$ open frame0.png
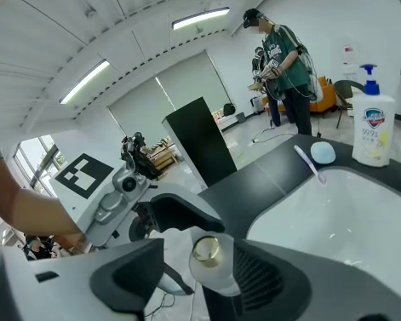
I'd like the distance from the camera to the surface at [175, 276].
9 cm or so.
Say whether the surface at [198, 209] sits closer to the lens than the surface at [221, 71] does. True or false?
true
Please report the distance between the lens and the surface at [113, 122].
That's 344 cm.
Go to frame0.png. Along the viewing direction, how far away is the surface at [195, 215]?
16 cm or so.
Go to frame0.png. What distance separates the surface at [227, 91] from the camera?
I'd estimate 389 cm.
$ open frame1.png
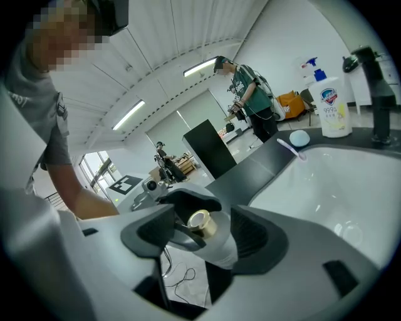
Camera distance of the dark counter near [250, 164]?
Around 31 cm.
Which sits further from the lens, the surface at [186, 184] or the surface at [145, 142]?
The surface at [145, 142].
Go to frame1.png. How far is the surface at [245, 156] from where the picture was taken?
I'd estimate 207 cm.
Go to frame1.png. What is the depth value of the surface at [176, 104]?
About 362 cm from the camera.
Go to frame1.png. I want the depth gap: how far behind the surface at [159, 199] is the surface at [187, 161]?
Close to 363 cm.
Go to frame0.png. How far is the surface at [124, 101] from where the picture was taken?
About 344 cm from the camera.
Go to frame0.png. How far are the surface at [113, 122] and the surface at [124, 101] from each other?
I get 70 cm.
